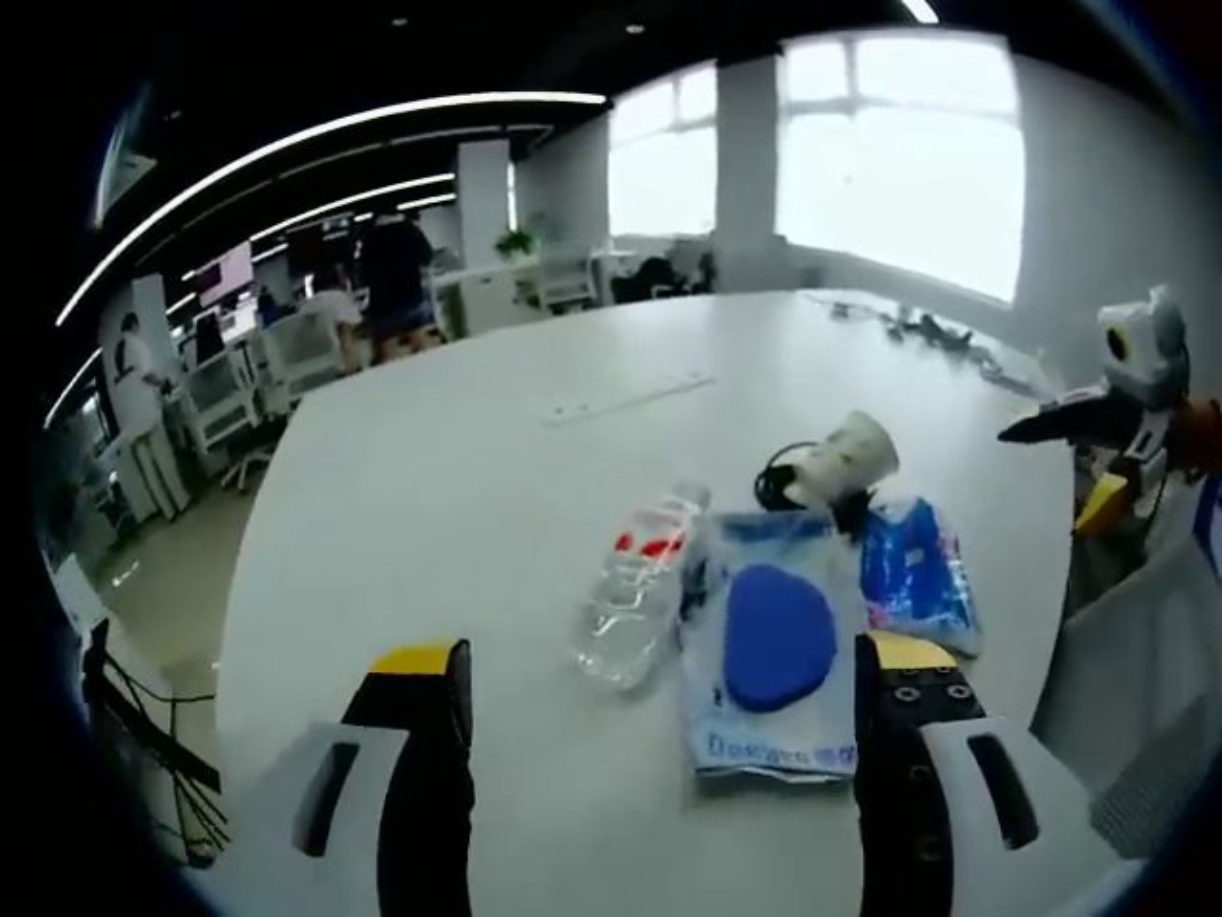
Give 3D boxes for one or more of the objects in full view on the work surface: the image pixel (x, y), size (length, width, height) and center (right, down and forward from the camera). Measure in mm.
clear plastic bottle: [625, 623], [134, 53, 56], [27, 81, 258] mm

